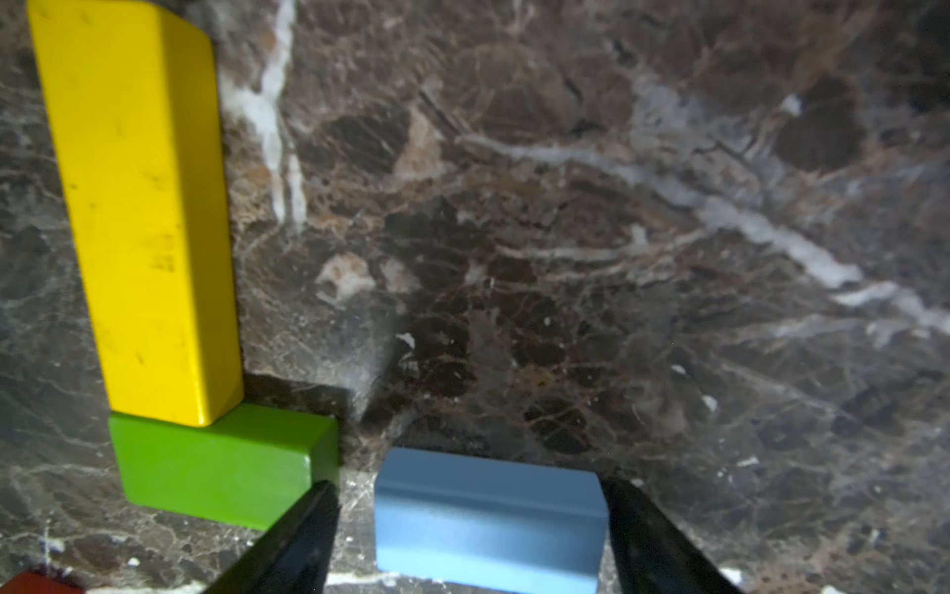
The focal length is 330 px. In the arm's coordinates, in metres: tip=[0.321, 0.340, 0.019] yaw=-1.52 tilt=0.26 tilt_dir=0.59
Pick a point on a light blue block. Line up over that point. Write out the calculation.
Light blue block: at (488, 520)
Spot straight below the gripper: (472, 493)
Offset right in the picture: about 0.006 m
Offset up in the picture: about 0.007 m, after correcting for the viewing angle (in raw pixels, the point is below the landing spot)
Picture right, in the arm's axes = (cos(yaw), sin(yaw)) = (cos(-1.52), sin(-1.52)) = (0.051, -0.999)
Picture up, in the arm's axes = (-sin(yaw), cos(yaw)) = (0.999, 0.051)
Move = offset right * picture right + offset up * picture up = 0.006 * (0.051, -0.999) + 0.007 * (0.999, 0.051) = (0.007, -0.006) m
Goal = tip + move = (0.321, 0.340) + (0.007, -0.006) = (0.328, 0.334) m
Length of the move = sqrt(0.007^2 + (-0.006)^2) = 0.009 m
Lined up before the move (within 0.02 m)? 0.009 < 0.02, so yes
